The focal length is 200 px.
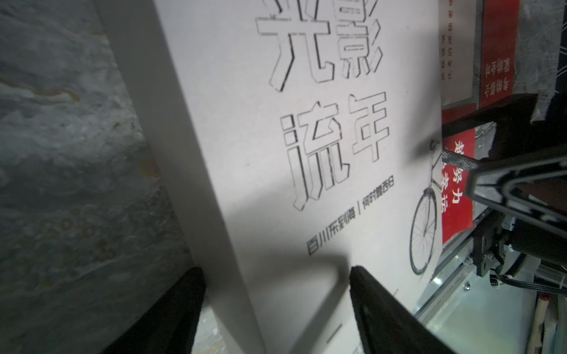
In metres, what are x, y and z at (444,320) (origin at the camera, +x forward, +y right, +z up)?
(0.245, 0.205, -0.177)

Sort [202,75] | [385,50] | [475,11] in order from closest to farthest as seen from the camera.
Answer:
[202,75] → [385,50] → [475,11]

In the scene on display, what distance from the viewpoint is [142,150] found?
0.275 feet

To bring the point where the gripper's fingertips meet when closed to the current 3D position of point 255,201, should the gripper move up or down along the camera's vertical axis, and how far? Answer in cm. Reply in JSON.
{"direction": "up", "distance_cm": 4.0}

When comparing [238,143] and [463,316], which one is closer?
[238,143]

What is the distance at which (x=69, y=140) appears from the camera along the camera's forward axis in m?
0.07

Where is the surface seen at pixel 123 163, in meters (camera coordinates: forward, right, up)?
(0.081, -0.064, 0.002)

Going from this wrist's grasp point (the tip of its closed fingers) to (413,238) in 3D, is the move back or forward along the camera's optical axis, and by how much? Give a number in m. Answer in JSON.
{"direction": "forward", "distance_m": 0.044}

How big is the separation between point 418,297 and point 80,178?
21.7 centimetres

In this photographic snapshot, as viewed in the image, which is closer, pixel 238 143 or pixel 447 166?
pixel 238 143

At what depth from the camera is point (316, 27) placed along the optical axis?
74 millimetres

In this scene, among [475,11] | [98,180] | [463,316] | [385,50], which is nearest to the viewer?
[98,180]

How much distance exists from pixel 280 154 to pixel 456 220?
0.27 m

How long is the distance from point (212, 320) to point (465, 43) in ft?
1.04

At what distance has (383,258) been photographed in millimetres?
117

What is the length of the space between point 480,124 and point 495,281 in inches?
12.31

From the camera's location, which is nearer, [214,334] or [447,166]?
[214,334]

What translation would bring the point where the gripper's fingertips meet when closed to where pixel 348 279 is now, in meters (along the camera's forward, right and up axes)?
(0.003, 0.034, -0.001)

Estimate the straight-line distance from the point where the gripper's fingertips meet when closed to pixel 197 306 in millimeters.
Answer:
39

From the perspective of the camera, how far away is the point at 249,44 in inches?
2.36

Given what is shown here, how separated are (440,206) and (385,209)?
3.65 inches

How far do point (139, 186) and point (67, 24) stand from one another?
59 mm

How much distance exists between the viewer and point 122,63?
7.4cm

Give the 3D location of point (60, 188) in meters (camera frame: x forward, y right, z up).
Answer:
(0.073, -0.081, -0.007)

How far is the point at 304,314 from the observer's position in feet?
0.27

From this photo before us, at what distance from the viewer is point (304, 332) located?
0.273 feet

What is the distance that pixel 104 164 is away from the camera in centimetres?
7.8
